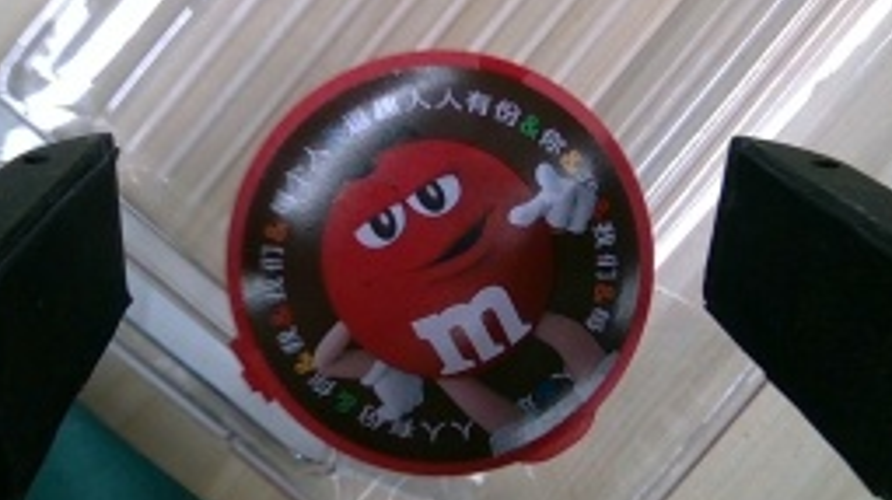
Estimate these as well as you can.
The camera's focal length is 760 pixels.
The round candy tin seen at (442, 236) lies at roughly 9.5 cm from the camera.
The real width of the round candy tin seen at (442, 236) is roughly 5.3 cm.
